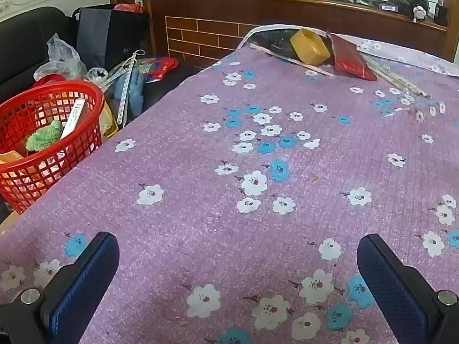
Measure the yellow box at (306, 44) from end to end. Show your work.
Real size ≈ 7.4 cm
Endpoints: (298, 30), (320, 65)
Size in the image = √((320 − 298)² + (65 − 30)²) = 41 px
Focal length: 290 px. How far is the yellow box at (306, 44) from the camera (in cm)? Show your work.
Distance = focal length × real size / size in the image = 290 × 7.4 / 41 = 52.3 cm
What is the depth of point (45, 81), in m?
0.857
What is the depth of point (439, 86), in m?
0.474
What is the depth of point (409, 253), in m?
0.191
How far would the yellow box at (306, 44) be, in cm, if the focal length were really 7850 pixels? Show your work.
Distance = focal length × real size / size in the image = 7850 × 7.4 / 41 = 1416.8 cm
